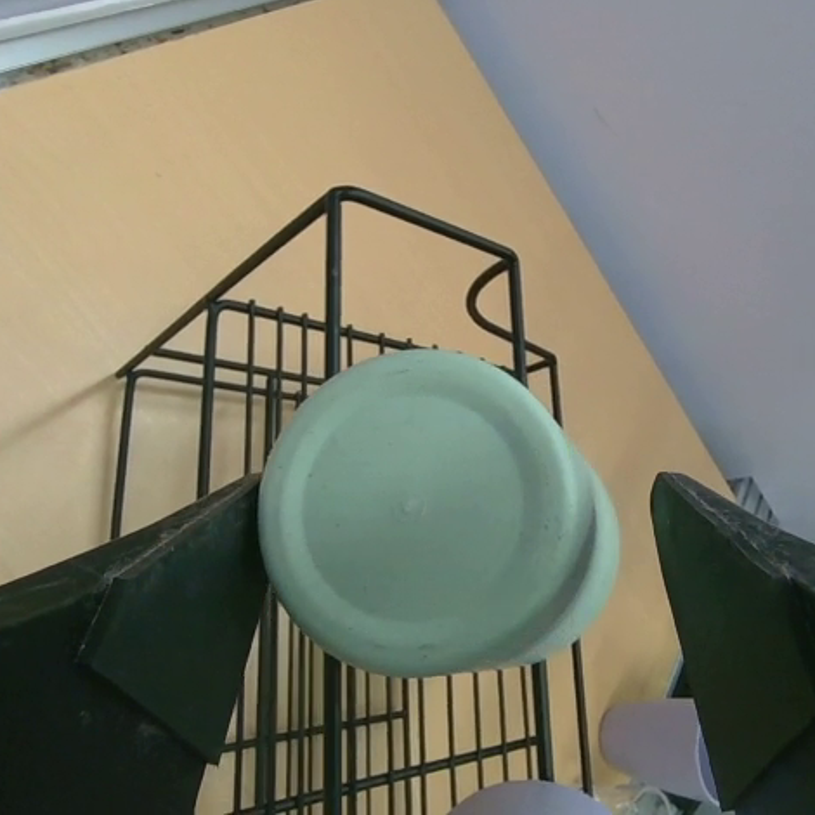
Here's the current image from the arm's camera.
**Question:** how far r the fingers from the rack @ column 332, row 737
Say it as you would aloud.
**Answer:** nine centimetres

